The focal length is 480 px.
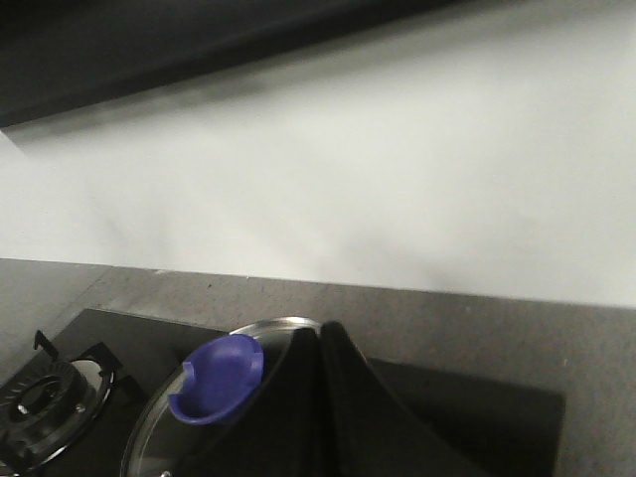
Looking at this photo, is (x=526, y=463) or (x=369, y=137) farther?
(x=369, y=137)

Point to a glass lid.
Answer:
(160, 422)

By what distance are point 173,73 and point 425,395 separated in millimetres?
366

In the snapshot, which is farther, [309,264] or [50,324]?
[50,324]

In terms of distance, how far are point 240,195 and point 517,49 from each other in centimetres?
32.5

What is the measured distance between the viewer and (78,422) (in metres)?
0.58

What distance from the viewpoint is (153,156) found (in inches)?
22.81

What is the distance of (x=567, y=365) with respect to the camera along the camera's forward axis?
431mm

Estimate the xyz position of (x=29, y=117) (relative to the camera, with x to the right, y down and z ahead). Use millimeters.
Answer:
(-322, -122, 540)

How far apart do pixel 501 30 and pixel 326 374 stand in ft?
1.13

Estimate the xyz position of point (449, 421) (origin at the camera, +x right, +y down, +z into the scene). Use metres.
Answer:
(0.110, 0.167, 0.422)

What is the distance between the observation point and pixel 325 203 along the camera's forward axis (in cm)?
52.4

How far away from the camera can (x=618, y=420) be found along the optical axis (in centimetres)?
37.9

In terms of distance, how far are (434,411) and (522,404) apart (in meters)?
0.07

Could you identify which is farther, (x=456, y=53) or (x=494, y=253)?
(x=494, y=253)

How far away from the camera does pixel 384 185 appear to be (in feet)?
1.58

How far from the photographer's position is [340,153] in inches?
18.85

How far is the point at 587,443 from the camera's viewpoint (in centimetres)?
37.4
